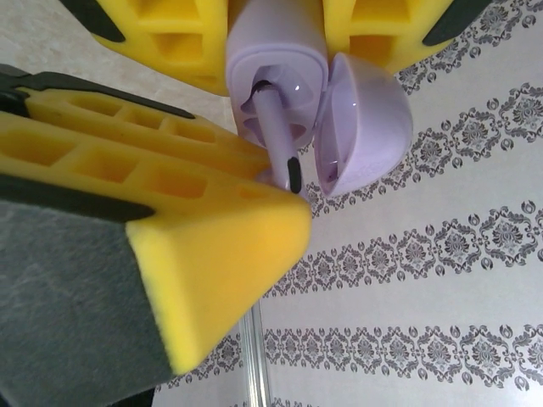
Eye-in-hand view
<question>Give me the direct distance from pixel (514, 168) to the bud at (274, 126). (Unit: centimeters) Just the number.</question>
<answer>42.9</answer>
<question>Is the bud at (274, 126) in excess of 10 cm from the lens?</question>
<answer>no</answer>
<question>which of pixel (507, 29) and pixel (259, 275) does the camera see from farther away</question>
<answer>pixel (507, 29)</answer>
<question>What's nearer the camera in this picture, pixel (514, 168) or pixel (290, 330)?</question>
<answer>pixel (514, 168)</answer>
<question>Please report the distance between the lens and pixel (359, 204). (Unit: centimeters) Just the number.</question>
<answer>55.8</answer>
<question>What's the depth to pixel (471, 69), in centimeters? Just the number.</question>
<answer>43.5</answer>
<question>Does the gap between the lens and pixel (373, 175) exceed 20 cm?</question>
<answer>no</answer>
